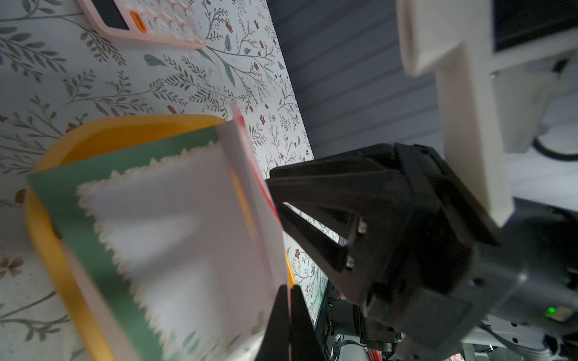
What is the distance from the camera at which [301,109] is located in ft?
2.067

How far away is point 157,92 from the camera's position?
0.206 m

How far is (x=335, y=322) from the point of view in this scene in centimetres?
42.1

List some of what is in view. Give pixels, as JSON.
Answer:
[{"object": "green-bordered sheet", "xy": [157, 224]}]

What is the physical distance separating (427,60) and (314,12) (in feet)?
1.971

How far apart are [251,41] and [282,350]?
0.453 metres

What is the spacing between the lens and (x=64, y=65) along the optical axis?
0.147 m

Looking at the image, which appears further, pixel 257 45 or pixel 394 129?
pixel 394 129

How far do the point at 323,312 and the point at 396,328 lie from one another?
39.5 cm

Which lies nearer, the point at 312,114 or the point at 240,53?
the point at 240,53

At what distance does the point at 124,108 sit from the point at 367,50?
0.553 meters

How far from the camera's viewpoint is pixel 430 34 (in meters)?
0.069

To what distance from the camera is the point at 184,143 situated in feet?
0.336

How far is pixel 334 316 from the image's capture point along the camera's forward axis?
42.6 cm

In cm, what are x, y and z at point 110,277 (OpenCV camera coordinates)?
(-7.8, 4.0, 8.9)

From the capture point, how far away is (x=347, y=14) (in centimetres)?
51.5

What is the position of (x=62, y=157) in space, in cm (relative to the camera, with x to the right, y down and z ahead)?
(-10.2, -1.0, 9.1)

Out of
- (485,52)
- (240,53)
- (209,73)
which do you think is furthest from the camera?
(240,53)
